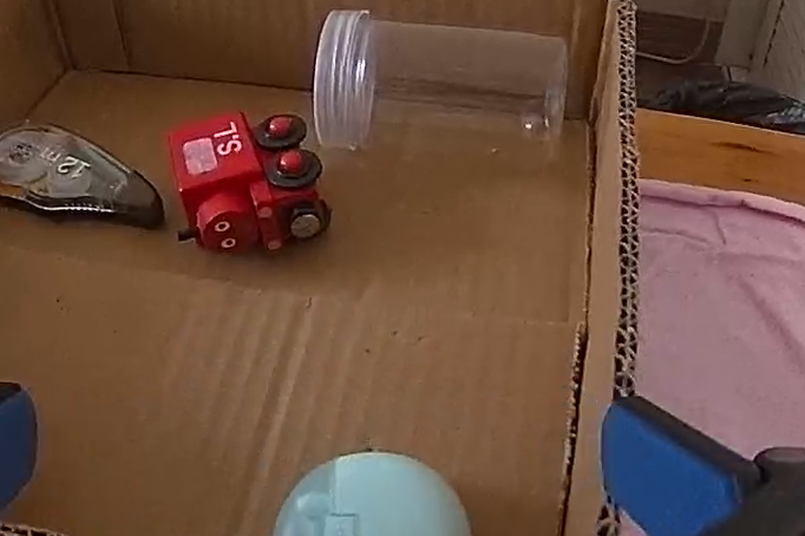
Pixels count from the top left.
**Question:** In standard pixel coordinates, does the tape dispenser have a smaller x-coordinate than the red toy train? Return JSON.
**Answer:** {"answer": "yes"}

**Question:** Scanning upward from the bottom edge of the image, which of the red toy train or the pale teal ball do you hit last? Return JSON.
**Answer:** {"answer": "the red toy train"}

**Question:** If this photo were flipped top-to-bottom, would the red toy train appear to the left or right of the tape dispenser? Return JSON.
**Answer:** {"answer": "right"}

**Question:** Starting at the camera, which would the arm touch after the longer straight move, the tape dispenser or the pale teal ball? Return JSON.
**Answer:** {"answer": "the tape dispenser"}

